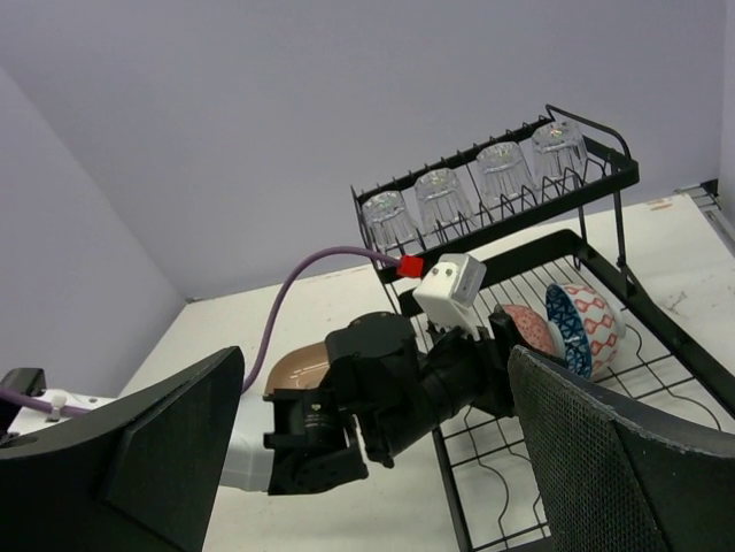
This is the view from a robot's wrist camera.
Compared with the tan plate at 302,368, the dish rack at 662,368 is, in distance from the camera, closer.
The side of the image the dish rack at 662,368 must move toward to reach the tan plate at 302,368 is the left.
Shifting the bowl at 586,324 onto where the dish rack at 662,368 is means going, along the camera's axes, 10.1cm right, 5.2cm down and 3.4cm forward.
